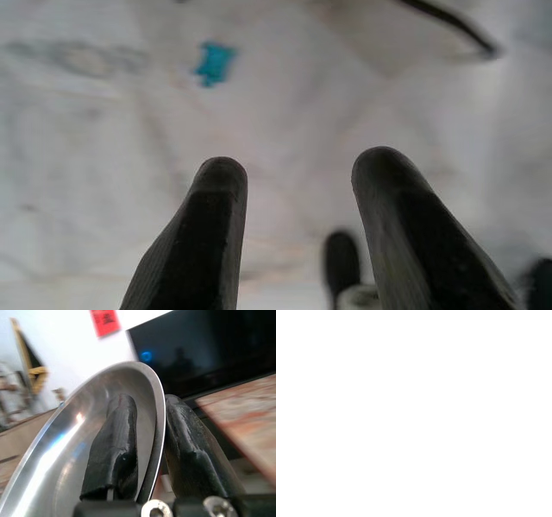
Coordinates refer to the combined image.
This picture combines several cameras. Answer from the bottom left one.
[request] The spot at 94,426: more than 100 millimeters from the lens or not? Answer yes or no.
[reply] yes
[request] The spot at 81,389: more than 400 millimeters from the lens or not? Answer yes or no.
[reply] no
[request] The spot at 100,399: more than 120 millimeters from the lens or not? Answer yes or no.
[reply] yes
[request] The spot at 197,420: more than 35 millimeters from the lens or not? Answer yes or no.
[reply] yes
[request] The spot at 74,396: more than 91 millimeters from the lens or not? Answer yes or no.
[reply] yes
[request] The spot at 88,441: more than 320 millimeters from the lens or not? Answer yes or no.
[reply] no
